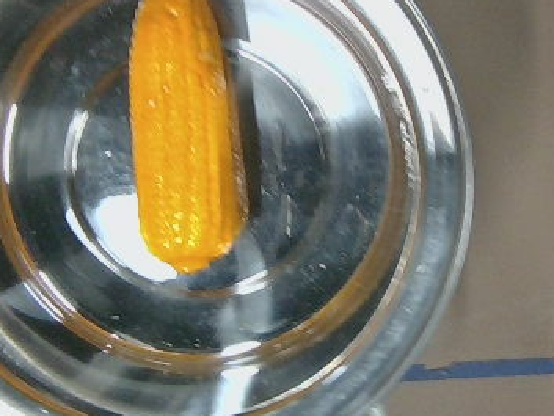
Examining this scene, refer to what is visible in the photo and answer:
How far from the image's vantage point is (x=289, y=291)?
1.257 ft

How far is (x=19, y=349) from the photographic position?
32.7cm

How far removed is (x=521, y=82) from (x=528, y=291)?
119 mm

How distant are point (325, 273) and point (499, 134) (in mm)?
126

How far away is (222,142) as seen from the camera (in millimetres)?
329

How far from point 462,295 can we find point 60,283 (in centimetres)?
21.7

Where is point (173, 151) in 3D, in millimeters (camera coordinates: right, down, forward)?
(-45, -25, 323)

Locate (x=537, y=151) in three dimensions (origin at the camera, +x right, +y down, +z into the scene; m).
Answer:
(0.146, -0.031, 0.395)

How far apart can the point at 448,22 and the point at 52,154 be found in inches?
8.64

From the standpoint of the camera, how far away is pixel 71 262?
1.254 feet

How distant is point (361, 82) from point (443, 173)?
0.317ft

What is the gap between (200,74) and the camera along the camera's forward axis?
0.32 metres

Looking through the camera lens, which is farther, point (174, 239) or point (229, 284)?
point (229, 284)

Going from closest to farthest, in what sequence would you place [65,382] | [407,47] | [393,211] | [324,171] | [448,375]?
[407,47], [65,382], [393,211], [324,171], [448,375]

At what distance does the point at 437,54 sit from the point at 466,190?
53 millimetres

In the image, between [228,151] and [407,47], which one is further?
[228,151]

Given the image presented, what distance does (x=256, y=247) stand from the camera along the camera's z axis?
387 mm

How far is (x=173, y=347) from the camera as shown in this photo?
375 mm

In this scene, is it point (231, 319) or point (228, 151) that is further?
point (231, 319)

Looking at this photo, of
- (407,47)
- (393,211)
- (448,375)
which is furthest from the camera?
(448,375)

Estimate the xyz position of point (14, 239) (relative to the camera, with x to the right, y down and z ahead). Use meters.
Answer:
(-0.125, 0.015, 0.364)

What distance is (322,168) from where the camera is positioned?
0.38m

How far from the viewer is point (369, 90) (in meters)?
0.35
